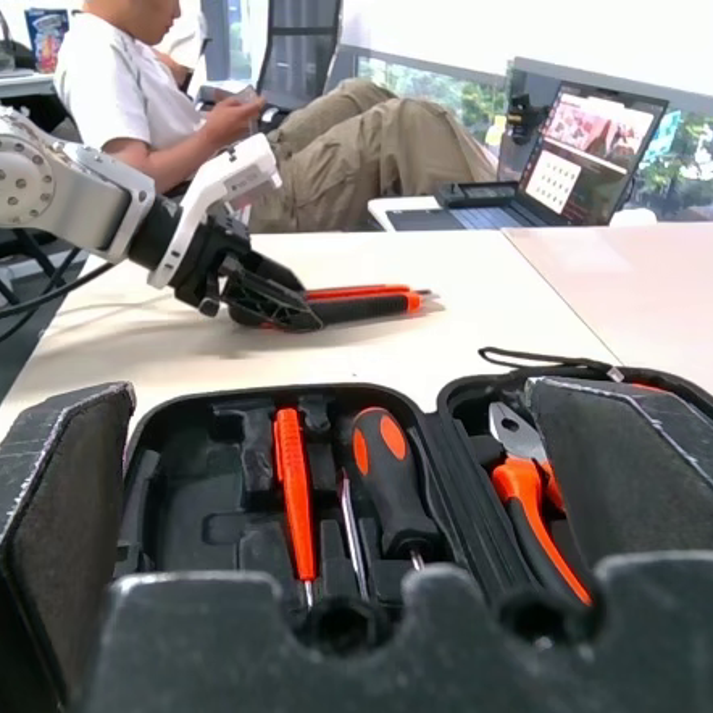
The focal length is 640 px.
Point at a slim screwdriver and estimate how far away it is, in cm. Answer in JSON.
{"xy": [384, 468], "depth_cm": 28.1}
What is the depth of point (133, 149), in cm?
97.7
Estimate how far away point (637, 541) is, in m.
0.073
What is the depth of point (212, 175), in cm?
39.1
